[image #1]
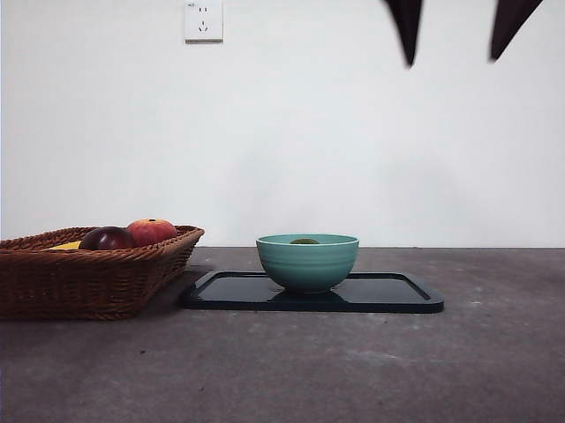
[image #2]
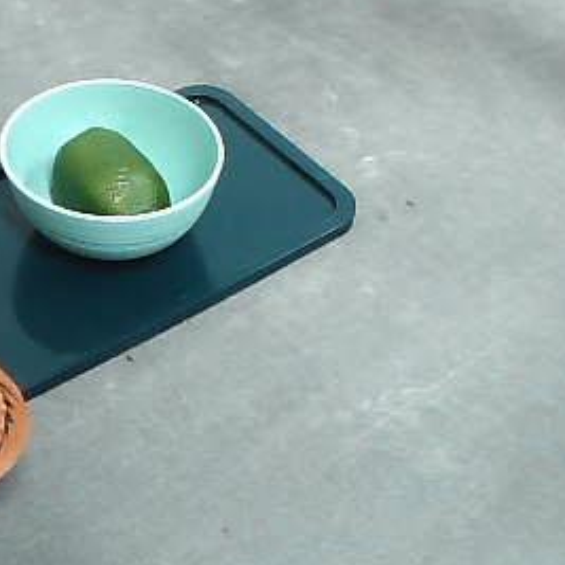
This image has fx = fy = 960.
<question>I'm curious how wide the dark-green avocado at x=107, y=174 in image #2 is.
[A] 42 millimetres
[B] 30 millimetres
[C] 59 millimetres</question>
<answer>C</answer>
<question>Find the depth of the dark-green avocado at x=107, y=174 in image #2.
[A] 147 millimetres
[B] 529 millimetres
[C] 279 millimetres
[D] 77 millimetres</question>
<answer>B</answer>
